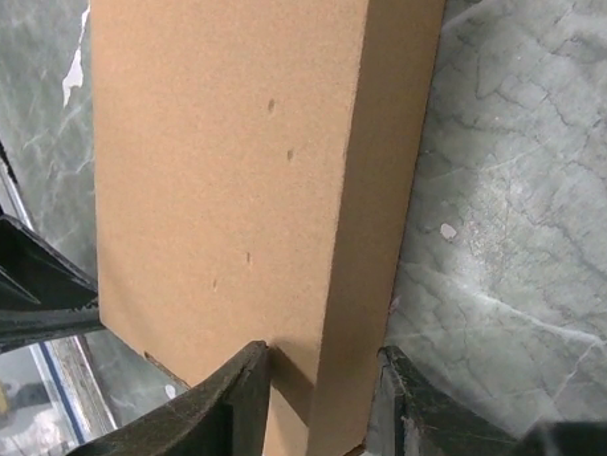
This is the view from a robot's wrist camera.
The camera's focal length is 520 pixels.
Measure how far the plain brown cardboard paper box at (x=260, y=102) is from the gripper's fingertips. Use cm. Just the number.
7
